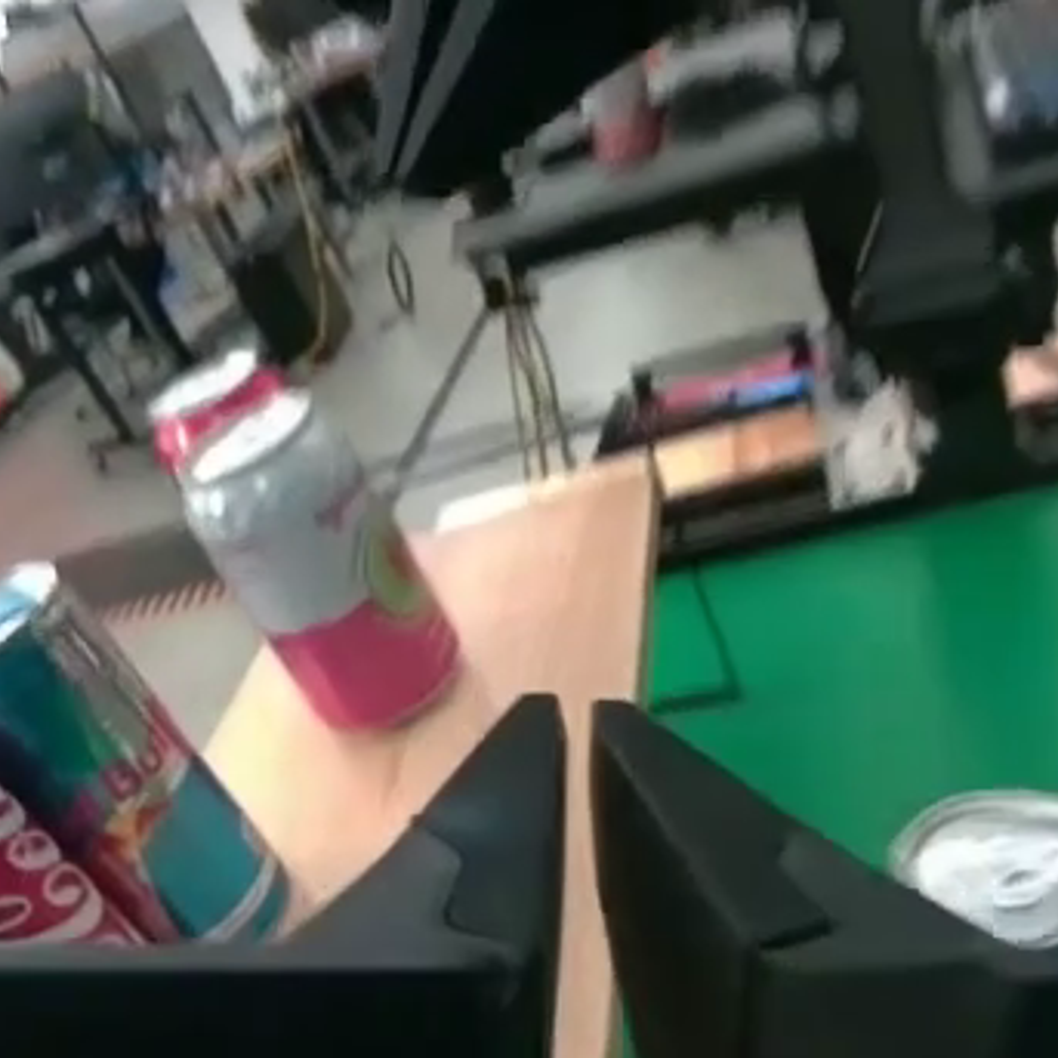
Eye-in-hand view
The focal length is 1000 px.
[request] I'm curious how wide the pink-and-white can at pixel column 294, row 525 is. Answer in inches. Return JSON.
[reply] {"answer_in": 2.4}
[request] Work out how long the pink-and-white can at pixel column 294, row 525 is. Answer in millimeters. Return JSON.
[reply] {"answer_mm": 126}
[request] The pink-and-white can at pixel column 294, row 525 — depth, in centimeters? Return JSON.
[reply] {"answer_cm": 33.6}
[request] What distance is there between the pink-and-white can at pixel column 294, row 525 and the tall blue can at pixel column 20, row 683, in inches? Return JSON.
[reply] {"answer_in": 4.1}
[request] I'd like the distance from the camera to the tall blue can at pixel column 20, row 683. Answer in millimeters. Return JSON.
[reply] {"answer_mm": 263}
